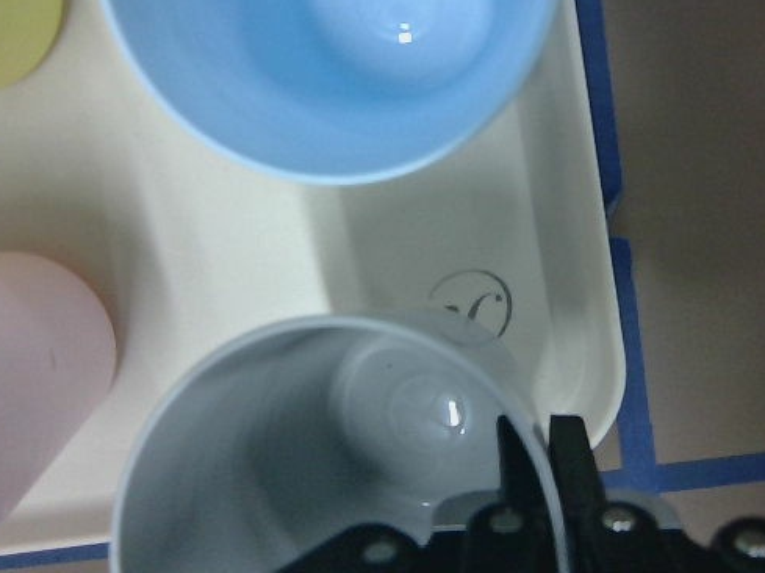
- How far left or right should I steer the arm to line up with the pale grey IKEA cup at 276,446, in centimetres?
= left: 6.4
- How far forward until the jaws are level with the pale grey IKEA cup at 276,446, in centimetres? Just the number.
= 1.8
